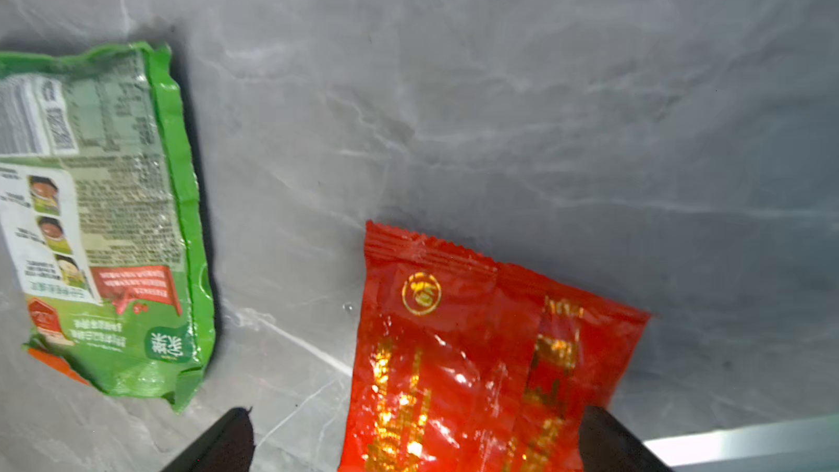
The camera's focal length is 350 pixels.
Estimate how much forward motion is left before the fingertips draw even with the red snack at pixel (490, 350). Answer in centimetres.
It's 1.6 centimetres.

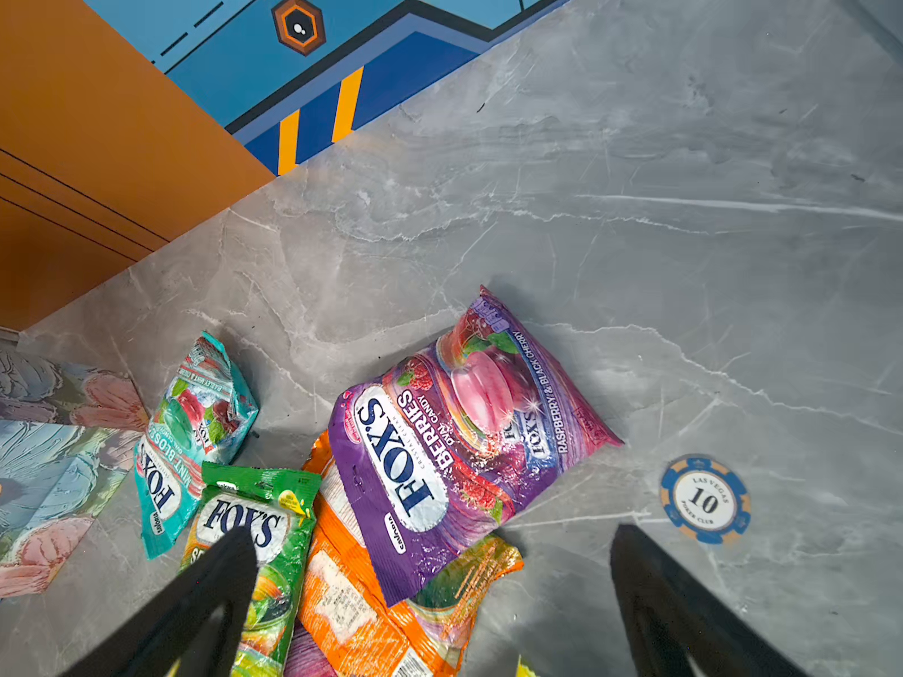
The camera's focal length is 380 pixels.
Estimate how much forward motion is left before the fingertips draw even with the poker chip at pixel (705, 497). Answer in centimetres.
It's 8.2 centimetres.

